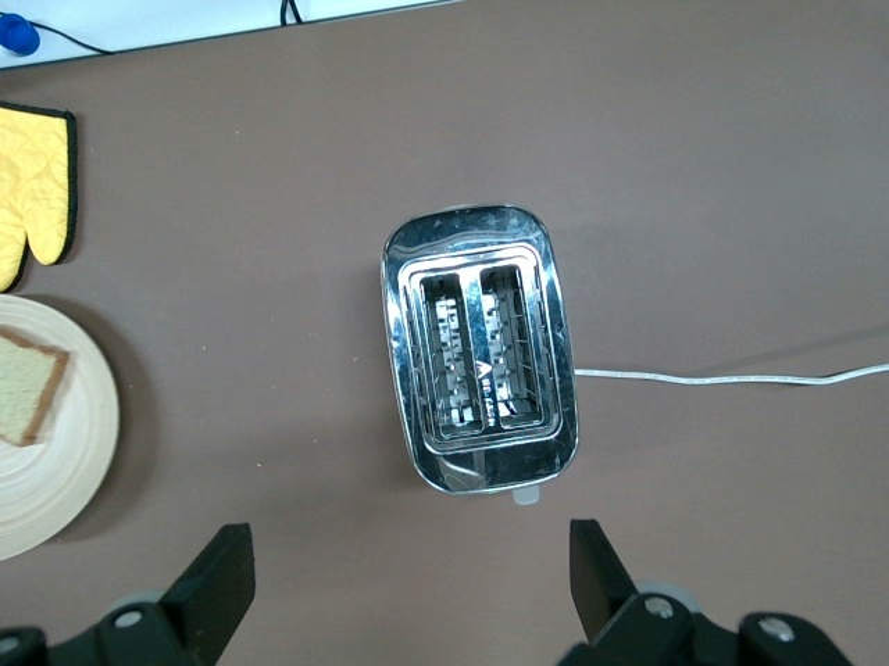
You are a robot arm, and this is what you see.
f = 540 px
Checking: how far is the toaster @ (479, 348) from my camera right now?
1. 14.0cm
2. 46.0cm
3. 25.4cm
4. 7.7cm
2

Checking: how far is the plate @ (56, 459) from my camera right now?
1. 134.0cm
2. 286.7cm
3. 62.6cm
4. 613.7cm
3

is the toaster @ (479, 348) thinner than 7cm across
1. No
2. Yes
1

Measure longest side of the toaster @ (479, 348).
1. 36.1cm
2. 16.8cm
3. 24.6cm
3

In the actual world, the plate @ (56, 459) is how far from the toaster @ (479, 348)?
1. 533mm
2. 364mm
1

